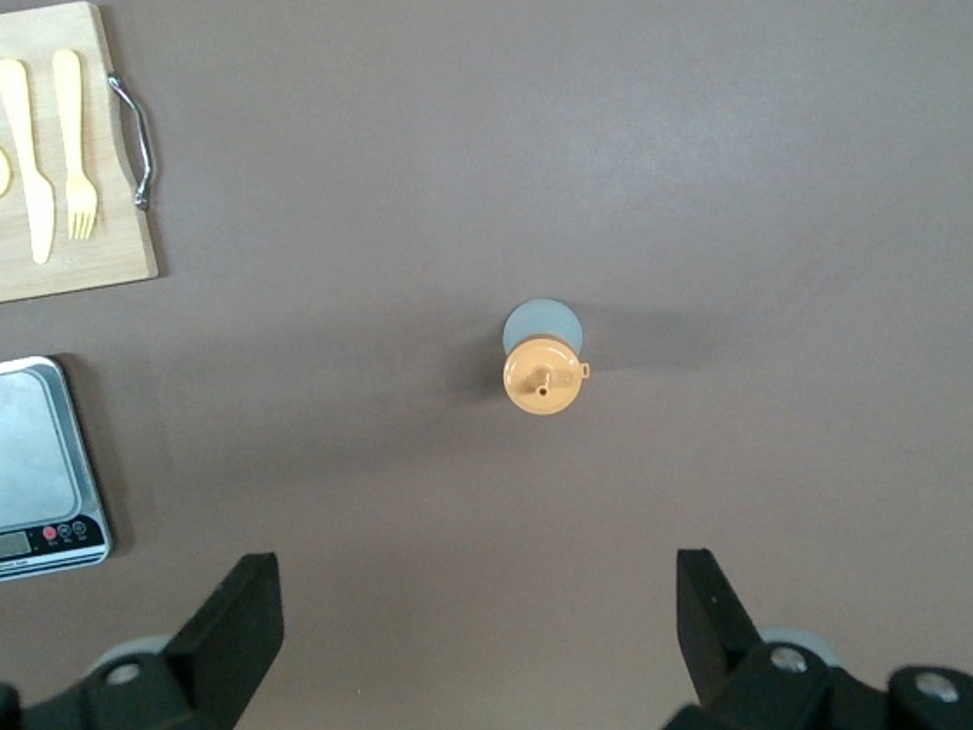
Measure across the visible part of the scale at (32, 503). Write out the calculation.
Actual size: about 20.3 cm
Edge pixels: (3, 364), (41, 573)
Size in pixels = sqrt((41 - 3)^2 + (573 - 364)^2) = 212 px
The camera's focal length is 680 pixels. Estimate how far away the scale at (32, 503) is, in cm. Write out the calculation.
Distance = focal length * actual size / size in pixels = 680 * 20.3 / 212 = 65.1 cm
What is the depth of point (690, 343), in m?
0.608
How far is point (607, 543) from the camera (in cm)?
63.7
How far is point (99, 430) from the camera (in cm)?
63.5
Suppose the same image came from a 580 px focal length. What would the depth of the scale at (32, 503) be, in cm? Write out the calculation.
Distance = focal length * actual size / size in pixels = 580 * 20.3 / 212 = 55.5 cm
